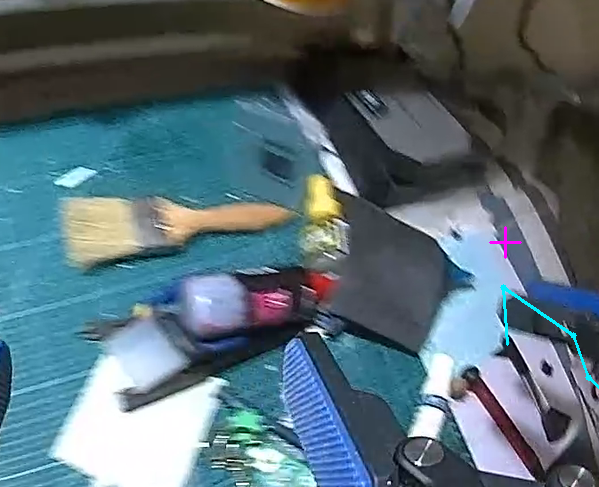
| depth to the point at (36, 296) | 0.33 m |
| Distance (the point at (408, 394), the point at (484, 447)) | 0.10 m |
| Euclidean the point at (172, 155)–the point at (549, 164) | 0.77 m |
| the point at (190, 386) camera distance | 0.35 m |
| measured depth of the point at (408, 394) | 0.43 m |
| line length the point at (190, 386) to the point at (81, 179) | 0.17 m |
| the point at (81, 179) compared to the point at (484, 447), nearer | The point at (81, 179) |
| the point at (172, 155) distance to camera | 0.43 m |
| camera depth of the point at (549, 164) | 0.95 m |
